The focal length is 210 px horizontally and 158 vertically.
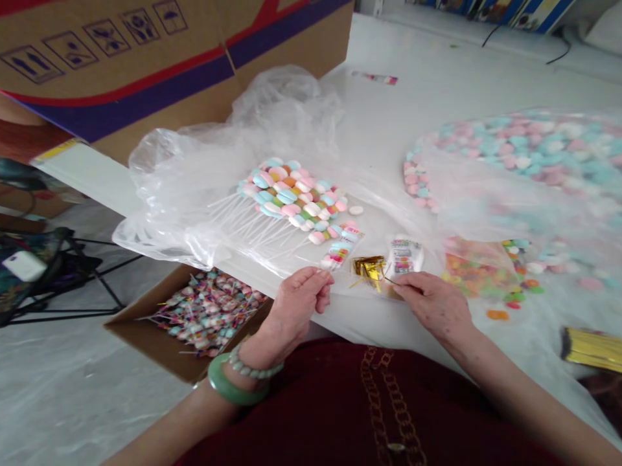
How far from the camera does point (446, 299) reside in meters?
0.23

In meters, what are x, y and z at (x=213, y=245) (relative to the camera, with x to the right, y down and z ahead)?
(-0.137, 0.024, 0.319)

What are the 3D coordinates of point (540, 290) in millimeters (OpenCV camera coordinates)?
(370, 124, 292)

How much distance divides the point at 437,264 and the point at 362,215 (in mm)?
173

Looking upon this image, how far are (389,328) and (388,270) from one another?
0.376 ft

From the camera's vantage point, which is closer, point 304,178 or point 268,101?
point 304,178

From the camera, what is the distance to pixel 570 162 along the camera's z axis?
0.28 m

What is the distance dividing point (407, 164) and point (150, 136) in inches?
17.12

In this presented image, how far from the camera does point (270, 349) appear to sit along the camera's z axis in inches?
8.86

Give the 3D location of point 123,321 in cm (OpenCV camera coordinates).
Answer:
(-49.4, 31.4, 62.7)

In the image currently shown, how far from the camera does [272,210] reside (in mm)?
335

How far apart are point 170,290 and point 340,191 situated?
64.3 centimetres

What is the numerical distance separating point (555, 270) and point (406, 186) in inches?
12.74

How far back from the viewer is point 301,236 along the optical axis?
378mm

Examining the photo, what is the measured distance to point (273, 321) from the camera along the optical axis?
0.24m

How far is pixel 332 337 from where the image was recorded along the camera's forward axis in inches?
12.63

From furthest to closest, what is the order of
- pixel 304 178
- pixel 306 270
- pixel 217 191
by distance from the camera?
1. pixel 217 191
2. pixel 304 178
3. pixel 306 270

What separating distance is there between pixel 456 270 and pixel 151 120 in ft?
2.00

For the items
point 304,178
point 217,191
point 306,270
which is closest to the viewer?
point 306,270

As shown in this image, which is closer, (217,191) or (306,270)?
(306,270)

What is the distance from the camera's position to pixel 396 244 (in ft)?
1.16

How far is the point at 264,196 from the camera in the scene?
33.8cm
